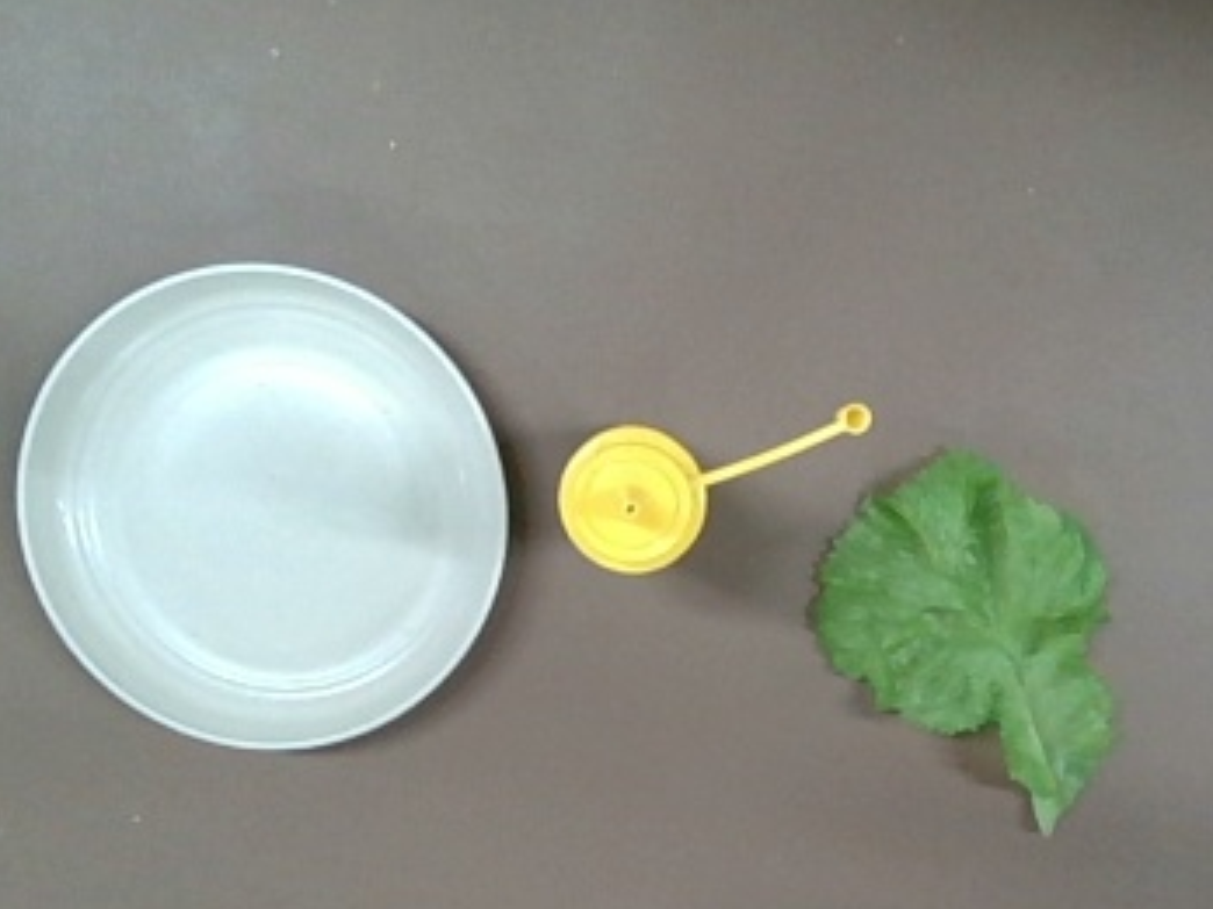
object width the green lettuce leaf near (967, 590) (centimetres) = 14.3
